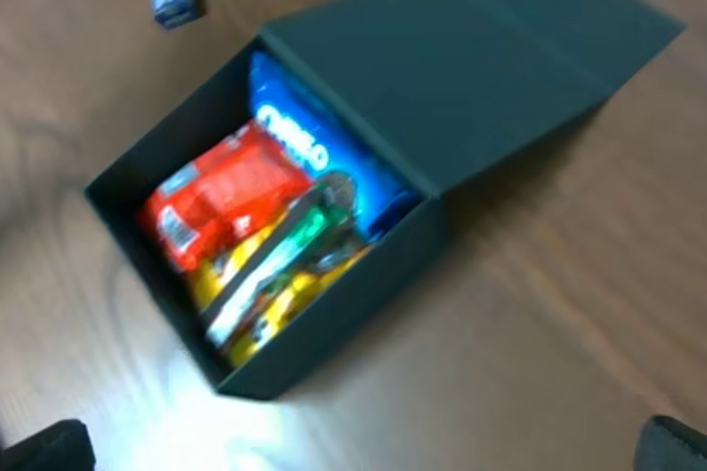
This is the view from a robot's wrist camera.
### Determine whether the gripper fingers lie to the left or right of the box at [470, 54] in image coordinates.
Left

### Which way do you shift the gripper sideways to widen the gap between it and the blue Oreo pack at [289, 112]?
Right

